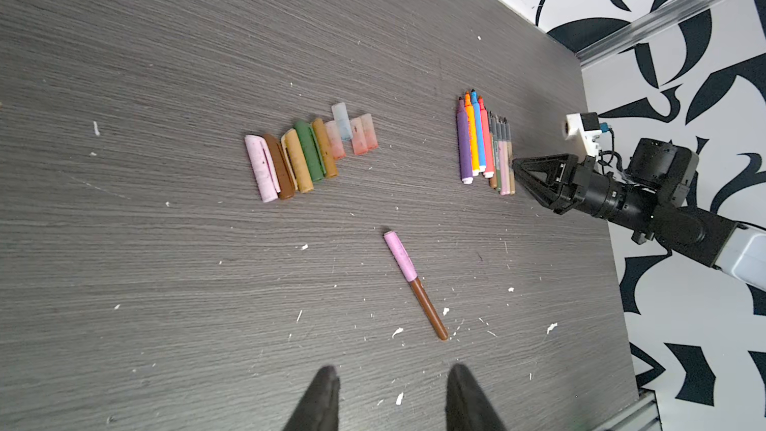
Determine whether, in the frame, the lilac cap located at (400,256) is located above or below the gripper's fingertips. Above
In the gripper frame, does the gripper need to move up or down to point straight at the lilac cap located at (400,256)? Down
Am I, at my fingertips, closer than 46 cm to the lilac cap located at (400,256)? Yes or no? Yes
